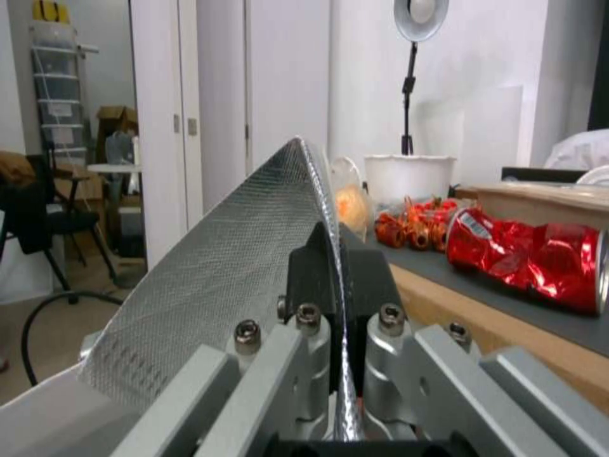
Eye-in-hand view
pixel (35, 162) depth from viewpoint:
2.083 metres.
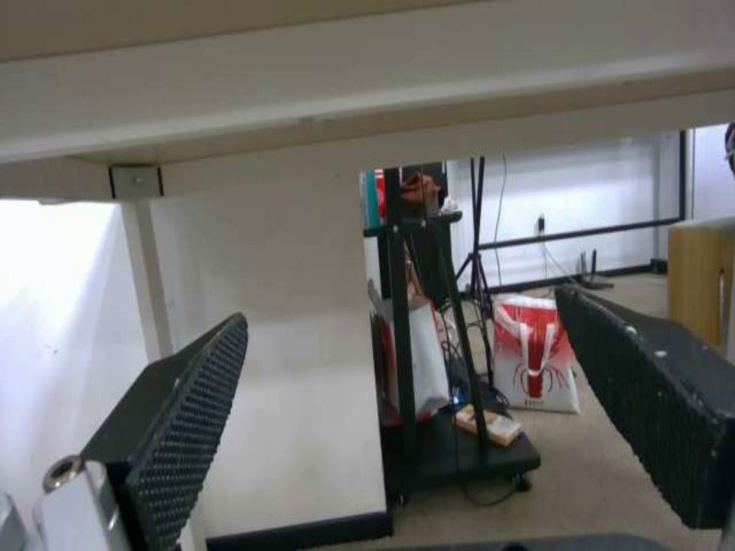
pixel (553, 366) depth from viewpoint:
1.307 metres.
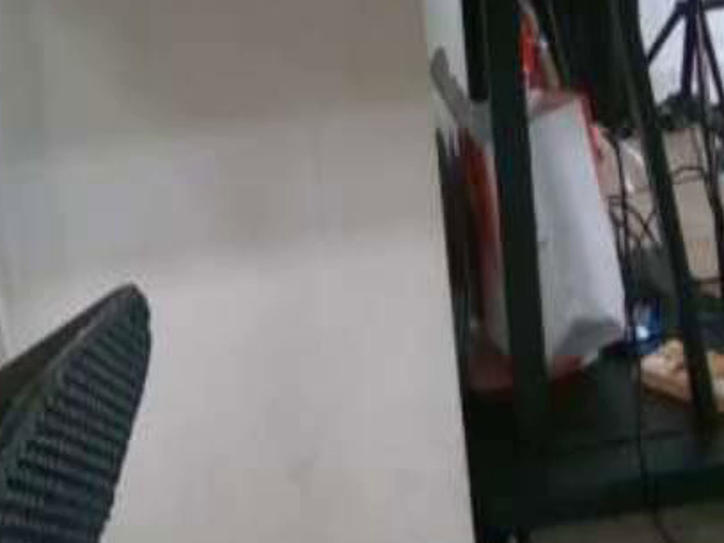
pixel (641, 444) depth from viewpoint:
1.020 metres.
